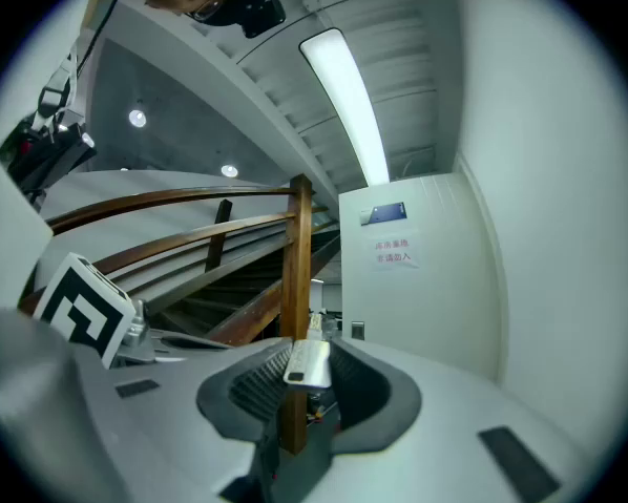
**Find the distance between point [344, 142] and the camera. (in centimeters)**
124.5 cm.

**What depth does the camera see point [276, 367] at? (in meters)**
0.081 m.

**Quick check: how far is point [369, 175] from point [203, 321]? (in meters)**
1.720 m.

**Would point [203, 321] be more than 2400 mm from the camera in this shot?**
No.

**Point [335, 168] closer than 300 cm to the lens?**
Yes.

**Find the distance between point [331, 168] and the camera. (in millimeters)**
1541 mm.

